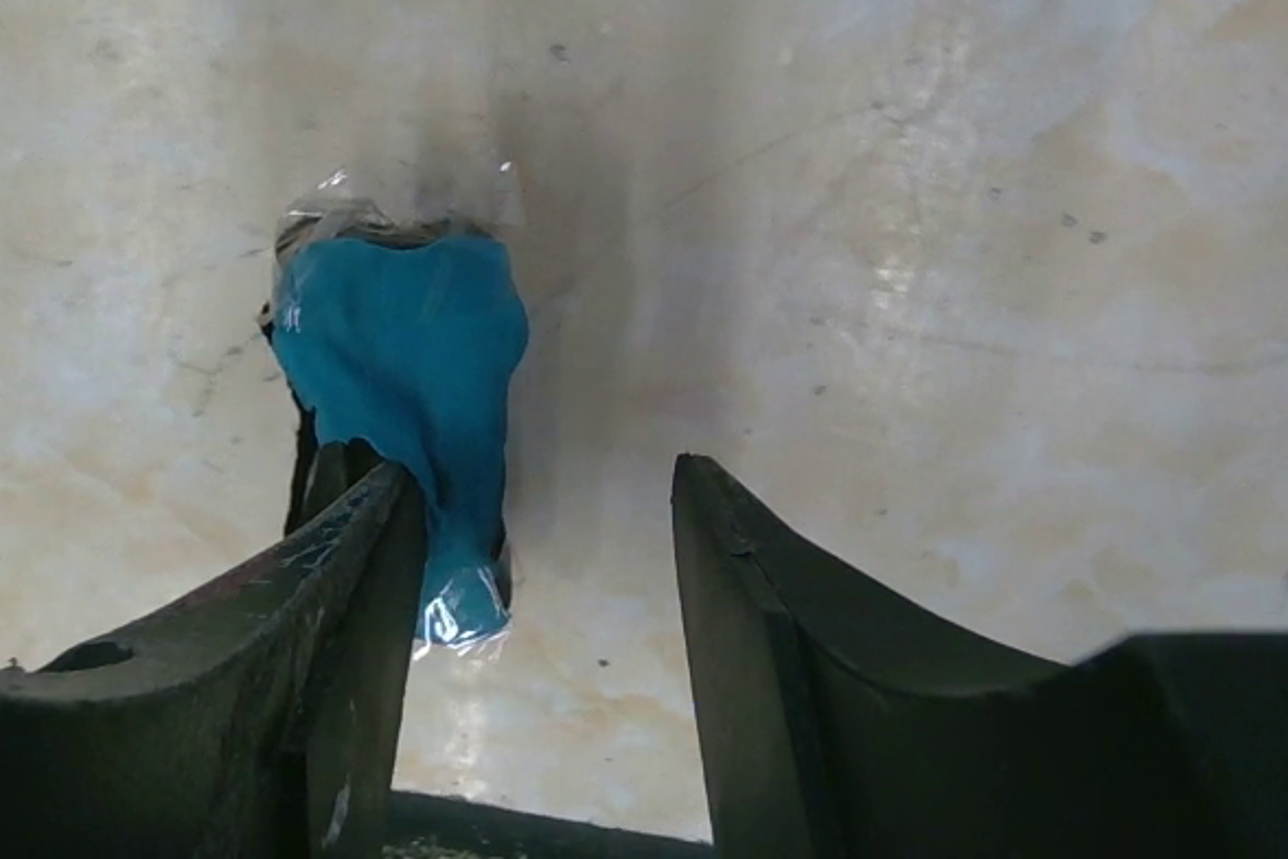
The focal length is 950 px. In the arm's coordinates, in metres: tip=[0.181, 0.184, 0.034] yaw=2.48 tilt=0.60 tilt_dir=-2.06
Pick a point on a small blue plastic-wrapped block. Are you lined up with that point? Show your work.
Small blue plastic-wrapped block: at (395, 356)
Where the gripper would land, going straight down: (572, 412)
Error right in the image: about -0.023 m
Error up in the image: about 0.019 m
Image right, in the arm's axes = (cos(yaw), sin(yaw)) = (cos(2.48), sin(2.48)) = (-0.789, 0.614)
Image up, in the arm's axes = (-sin(yaw), cos(yaw)) = (-0.614, -0.789)
Move = error right * image right + error up * image up = -0.023 * (-0.789, 0.614) + 0.019 * (-0.614, -0.789) = (0.006, -0.029) m
Goal = tip + move = (0.181, 0.184) + (0.006, -0.029) = (0.187, 0.155) m
Length of the move = sqrt(0.006^2 + (-0.029)^2) = 0.030 m
Lined up (within 0.02 m)? 0.030 >= 0.02, so no
